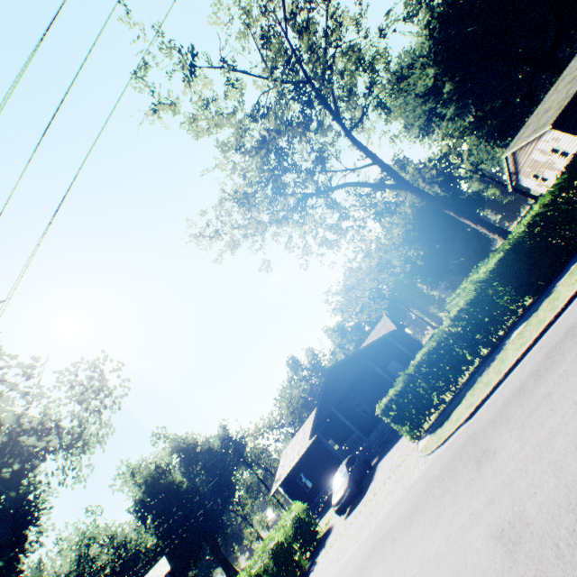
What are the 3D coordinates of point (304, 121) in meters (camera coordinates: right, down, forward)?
(1.01, -10.70, 18.45)

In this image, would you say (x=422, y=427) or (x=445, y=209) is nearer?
(x=422, y=427)

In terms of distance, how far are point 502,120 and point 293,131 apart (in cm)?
5835

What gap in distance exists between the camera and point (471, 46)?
44344 mm

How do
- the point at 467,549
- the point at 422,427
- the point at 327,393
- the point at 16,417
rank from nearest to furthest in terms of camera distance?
1. the point at 467,549
2. the point at 16,417
3. the point at 422,427
4. the point at 327,393

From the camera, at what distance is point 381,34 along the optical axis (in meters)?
15.9

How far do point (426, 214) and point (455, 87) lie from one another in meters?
18.8

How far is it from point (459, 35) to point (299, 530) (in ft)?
218

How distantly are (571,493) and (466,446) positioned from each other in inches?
182

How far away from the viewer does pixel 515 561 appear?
4.12 meters

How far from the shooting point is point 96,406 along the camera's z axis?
15.1 meters

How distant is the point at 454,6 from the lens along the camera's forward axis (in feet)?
140

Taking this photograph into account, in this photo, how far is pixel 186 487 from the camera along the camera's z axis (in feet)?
227

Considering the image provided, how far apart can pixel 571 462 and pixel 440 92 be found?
58493 mm

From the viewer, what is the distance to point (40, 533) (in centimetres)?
1420

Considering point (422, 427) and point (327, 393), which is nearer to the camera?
point (422, 427)

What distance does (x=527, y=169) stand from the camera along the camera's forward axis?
29281 millimetres

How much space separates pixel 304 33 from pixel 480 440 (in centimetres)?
2115

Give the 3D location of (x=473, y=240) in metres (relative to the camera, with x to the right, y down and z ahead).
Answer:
(31.05, -8.08, 48.34)

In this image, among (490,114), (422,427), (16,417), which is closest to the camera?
(16,417)

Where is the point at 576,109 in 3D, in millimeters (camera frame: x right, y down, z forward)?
(22746, -14131, 22781)

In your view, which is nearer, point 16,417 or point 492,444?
point 492,444

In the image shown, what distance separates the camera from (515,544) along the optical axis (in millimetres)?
4316
